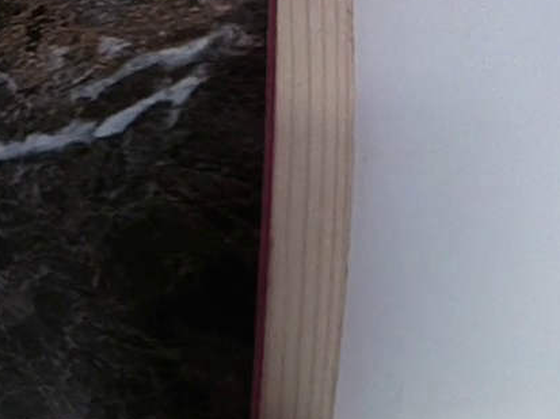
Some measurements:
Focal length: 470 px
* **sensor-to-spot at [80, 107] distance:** 9.3 cm.
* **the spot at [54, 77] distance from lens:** 9.2 cm.
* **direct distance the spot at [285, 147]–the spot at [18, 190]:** 5.9 cm.
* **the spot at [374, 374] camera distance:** 10.0 cm.
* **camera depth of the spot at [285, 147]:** 9.0 cm.
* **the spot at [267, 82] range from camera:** 9.5 cm.
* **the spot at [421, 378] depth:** 10.1 cm.
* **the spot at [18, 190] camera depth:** 9.2 cm.
